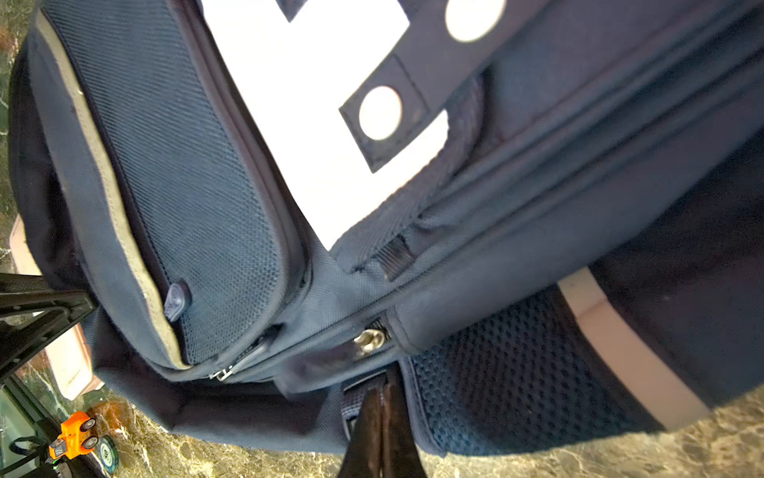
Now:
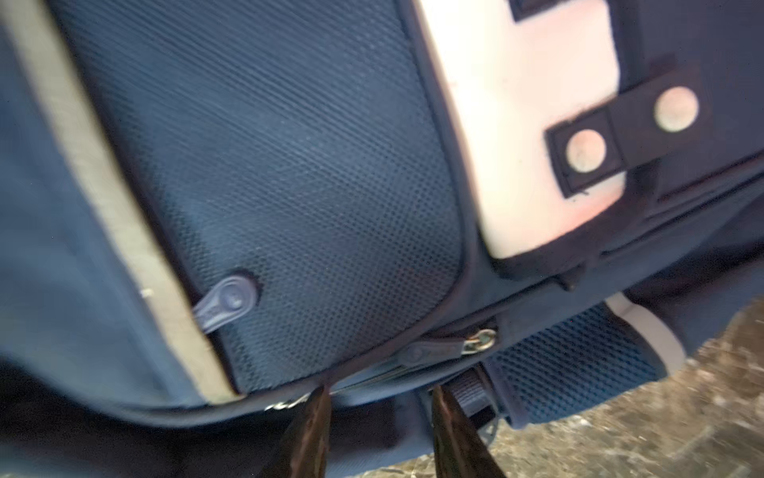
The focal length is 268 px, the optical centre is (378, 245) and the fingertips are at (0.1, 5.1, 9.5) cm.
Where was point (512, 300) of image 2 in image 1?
[391, 296]
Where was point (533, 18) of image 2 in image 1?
[305, 4]
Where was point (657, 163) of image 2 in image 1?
[483, 92]
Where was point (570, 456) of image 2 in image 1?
out of view
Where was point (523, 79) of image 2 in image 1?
[305, 66]
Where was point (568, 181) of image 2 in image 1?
[369, 152]
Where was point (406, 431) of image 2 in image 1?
[322, 424]
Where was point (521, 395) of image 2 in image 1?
[429, 413]
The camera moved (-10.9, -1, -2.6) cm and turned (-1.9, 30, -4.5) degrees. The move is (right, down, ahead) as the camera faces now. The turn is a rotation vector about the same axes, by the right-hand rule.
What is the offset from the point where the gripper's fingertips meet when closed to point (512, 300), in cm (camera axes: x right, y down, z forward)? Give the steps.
Same point in image 1: (391, 296)
Lens distortion: small
Corrected for the turn = (391, 296) rotated by (1.9, -30, 4.5) degrees = (236, 287)
Disparity in x = 236 - 512 = -276 px
Pixels from centre = 236 - 378 = -142 px
Depth = (focal length * move right - pixels from centre * move ahead) / disparity = (268 * (-10.9) - (-142) * (-2.6)) / (-276) = (-2921.2 - 369.2) / (-276) = -3290.4 / (-276) = 11.9 cm
Right of the camera: about 6.0 cm
Down from the camera: about 2.3 cm
Offset = (right, down, depth) - fingertips = (6.0, 2.3, 11.9) - (0.1, 5.1, 9.5) = (5.9, -2.8, 2.4) cm
Between the fingers? no
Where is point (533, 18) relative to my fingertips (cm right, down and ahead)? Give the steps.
Same point in image 1: (305, 4)
Lens distortion: small
Corrected for the turn = (305, 4) rotated by (1.9, -30, 4.5) degrees = (133, -115)
Disparity in x = 133 - 533 = -400 px
Pixels from centre = 133 - 378 = -245 px
Depth = (focal length * move right - pixels from centre * move ahead) / disparity = (268 * (-10.9) - (-245) * (-2.6)) / (-400) = (-2921.2 - 637) / (-400) = -3558.2 / (-400) = 8.9 cm
Right of the camera: about 5.2 cm
Down from the camera: about -7.1 cm
Offset = (right, down, depth) - fingertips = (5.2, -7.1, 8.9) - (0.1, 5.1, 9.5) = (5.1, -12.2, -0.6) cm
Between the fingers? no
